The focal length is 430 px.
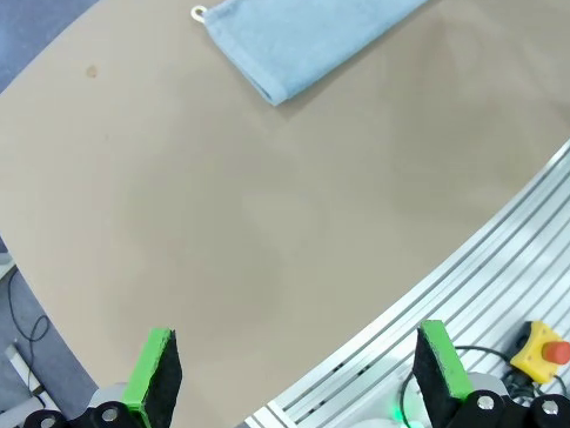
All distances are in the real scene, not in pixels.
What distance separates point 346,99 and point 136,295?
0.36m

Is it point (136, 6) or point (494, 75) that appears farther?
point (136, 6)

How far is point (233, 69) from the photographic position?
52.8cm

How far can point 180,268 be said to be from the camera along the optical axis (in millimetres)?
512

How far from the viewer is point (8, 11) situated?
1.53m

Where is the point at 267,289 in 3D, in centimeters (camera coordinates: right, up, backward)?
(-2.1, -9.1, -50.5)

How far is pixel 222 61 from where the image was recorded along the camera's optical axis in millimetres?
529

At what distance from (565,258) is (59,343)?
62.30 inches

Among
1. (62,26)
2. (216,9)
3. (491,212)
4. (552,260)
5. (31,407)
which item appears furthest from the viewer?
(62,26)

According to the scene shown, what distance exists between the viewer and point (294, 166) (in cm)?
51.4

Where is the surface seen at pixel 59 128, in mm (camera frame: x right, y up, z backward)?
(-318, 120, -536)

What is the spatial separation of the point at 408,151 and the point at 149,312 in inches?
14.97

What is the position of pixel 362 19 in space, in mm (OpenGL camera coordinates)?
(102, 260, -523)

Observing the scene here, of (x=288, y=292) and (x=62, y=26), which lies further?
(x=62, y=26)

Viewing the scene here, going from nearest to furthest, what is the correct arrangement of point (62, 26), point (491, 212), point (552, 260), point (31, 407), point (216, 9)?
1. point (491, 212)
2. point (216, 9)
3. point (552, 260)
4. point (31, 407)
5. point (62, 26)

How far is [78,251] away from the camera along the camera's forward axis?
52.1 centimetres

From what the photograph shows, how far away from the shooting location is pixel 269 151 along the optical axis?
51.7 centimetres

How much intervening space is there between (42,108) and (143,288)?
0.30m

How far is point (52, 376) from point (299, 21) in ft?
4.98

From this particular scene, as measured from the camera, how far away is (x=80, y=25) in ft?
1.79

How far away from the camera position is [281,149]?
1.693ft

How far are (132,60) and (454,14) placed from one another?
45.1 cm

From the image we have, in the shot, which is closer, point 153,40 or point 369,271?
point 369,271
